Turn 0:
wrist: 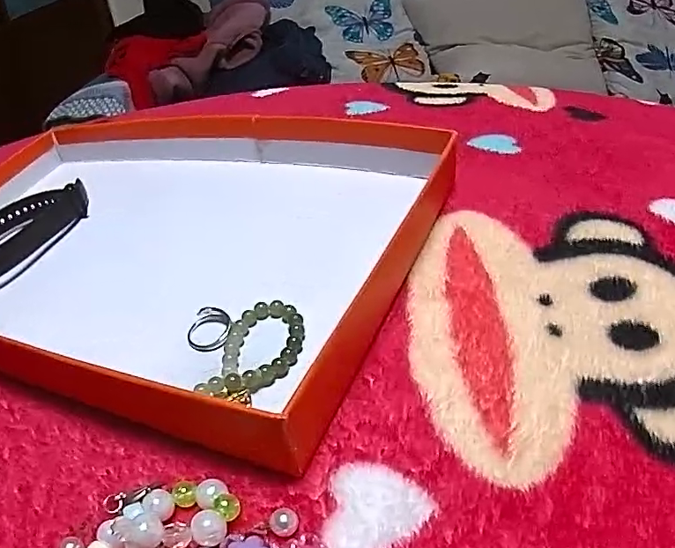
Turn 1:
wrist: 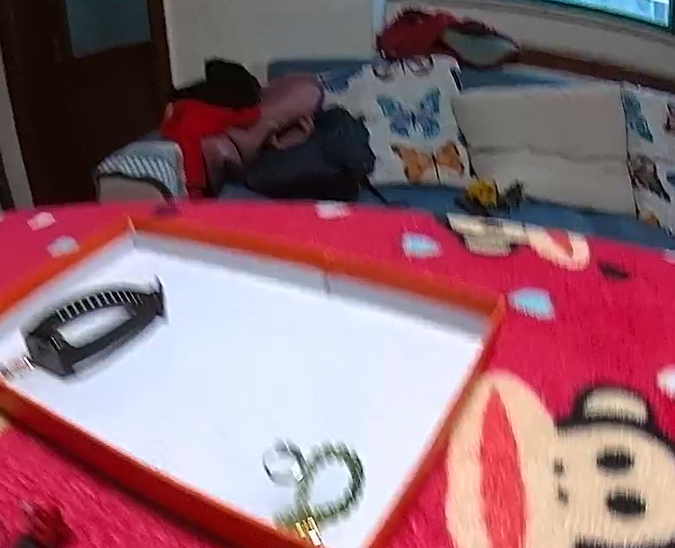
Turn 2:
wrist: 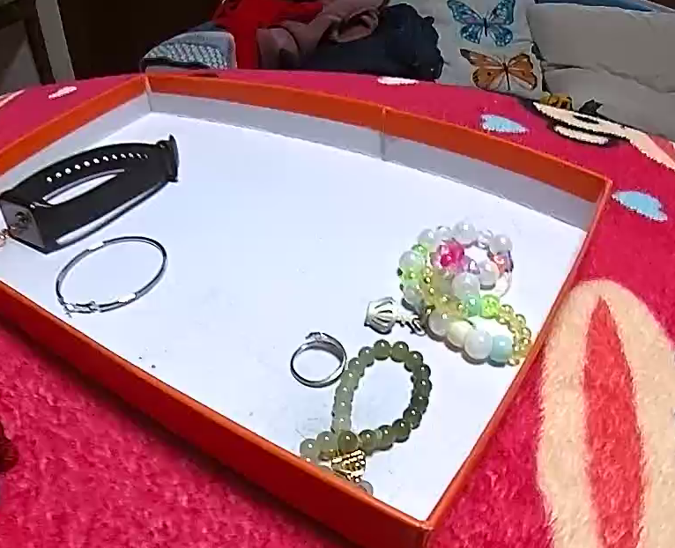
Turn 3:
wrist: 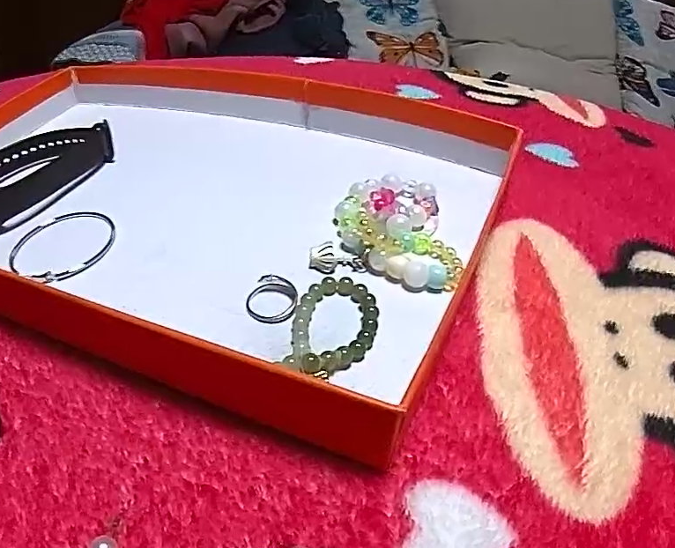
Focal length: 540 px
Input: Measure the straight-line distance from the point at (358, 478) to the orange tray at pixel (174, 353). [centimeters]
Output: 6.1 centimeters.
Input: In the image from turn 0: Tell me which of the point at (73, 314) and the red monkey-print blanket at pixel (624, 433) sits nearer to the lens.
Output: The red monkey-print blanket at pixel (624, 433).
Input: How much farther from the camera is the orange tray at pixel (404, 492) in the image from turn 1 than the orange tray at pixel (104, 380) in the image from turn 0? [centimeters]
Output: 3.8 centimeters.
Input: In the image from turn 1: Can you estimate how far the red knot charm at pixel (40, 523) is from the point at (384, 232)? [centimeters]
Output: 35.0 centimeters.
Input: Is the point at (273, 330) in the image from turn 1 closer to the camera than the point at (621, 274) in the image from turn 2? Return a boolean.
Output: False
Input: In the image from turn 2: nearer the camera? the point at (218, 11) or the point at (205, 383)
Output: The point at (205, 383).
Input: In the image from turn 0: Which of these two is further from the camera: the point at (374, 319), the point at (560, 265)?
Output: The point at (560, 265).
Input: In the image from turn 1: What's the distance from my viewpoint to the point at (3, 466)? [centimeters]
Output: 23.1 centimeters.
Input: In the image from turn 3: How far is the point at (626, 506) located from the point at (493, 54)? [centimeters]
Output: 164.2 centimeters.
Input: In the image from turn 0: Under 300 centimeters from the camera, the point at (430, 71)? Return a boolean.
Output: True
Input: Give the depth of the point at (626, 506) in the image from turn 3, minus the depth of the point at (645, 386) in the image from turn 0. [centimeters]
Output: -3.0 centimeters.
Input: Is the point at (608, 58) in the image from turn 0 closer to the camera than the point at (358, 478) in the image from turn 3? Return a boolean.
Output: False
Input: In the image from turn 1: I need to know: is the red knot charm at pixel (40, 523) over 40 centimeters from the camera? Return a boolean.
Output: False
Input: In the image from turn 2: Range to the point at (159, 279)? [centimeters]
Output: 21.2 centimeters.
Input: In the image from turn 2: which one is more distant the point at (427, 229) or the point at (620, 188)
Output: The point at (620, 188).
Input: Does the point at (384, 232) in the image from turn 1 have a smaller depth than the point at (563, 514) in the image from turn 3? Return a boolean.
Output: False
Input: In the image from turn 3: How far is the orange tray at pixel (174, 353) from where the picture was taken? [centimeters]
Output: 14.3 centimeters.
